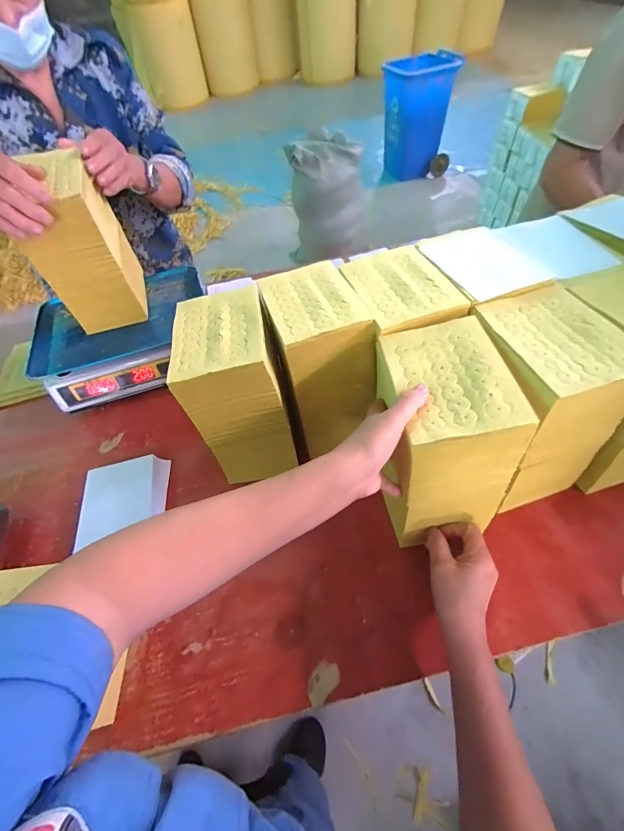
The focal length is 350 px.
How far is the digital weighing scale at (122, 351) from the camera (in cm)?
76.4
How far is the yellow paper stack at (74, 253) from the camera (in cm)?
63.0
